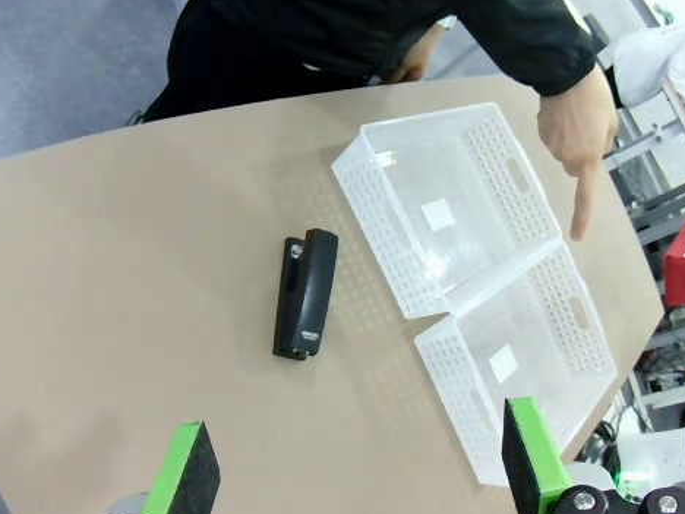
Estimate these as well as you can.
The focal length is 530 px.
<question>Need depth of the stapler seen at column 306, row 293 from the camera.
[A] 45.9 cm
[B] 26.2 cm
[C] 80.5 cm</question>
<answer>A</answer>
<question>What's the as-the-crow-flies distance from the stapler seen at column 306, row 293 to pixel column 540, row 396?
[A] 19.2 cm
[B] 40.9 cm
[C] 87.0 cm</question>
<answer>B</answer>
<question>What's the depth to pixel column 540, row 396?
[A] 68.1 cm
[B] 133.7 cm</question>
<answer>A</answer>
